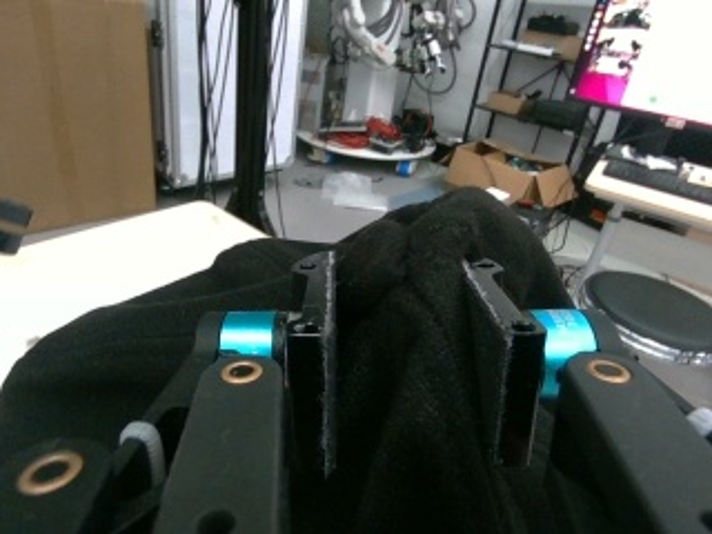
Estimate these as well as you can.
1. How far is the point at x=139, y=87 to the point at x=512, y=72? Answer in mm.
2355
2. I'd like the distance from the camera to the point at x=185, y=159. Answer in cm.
209.1
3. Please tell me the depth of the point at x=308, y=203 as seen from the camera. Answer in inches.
99.3
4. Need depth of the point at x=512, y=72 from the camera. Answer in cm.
317.9
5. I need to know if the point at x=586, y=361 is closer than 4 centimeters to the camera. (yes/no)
No.
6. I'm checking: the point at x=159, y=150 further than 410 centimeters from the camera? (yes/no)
No.
